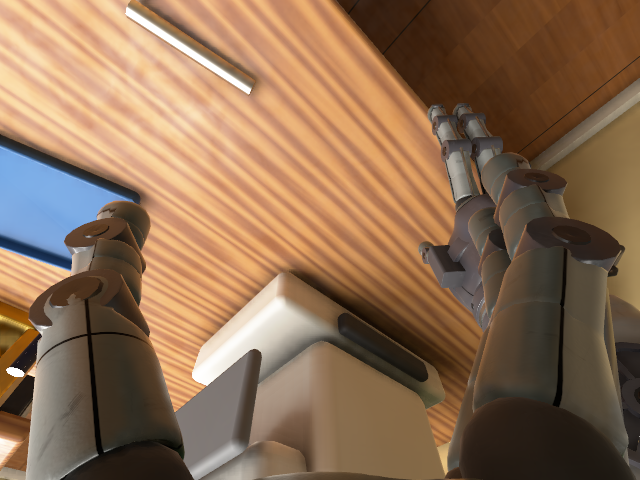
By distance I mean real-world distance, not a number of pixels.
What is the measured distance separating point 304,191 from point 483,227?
35.6 cm

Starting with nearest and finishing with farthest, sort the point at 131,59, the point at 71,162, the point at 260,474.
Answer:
the point at 260,474 < the point at 131,59 < the point at 71,162

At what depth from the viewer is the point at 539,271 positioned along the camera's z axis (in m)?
0.061

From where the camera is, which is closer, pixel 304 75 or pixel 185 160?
pixel 304 75

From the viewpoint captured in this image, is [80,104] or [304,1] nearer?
[304,1]

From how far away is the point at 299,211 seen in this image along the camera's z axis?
1.571 ft

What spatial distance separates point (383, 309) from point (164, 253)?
40.3 cm

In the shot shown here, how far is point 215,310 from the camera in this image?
59.3 centimetres

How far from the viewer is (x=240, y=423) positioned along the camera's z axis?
1.067 ft

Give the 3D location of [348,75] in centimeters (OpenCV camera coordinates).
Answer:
(3.4, -19.8, 37.7)

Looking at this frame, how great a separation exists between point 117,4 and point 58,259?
0.387 m

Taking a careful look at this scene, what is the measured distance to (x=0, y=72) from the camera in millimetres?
367

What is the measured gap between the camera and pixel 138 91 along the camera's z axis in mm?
382

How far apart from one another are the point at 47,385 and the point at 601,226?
1.243 metres

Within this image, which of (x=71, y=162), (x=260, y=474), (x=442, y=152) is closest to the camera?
(x=442, y=152)

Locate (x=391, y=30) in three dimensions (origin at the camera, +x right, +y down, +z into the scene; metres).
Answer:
(0.225, -0.660, 0.988)

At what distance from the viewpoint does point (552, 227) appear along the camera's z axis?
0.238 feet

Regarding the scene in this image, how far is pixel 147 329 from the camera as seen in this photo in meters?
0.090

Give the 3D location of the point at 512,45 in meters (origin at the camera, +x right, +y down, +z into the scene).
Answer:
(0.625, -0.631, 1.017)

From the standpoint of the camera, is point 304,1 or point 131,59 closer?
point 304,1

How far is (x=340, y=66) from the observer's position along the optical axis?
14.63 inches

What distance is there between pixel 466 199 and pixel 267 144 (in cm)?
28.2

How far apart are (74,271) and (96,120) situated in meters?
0.408
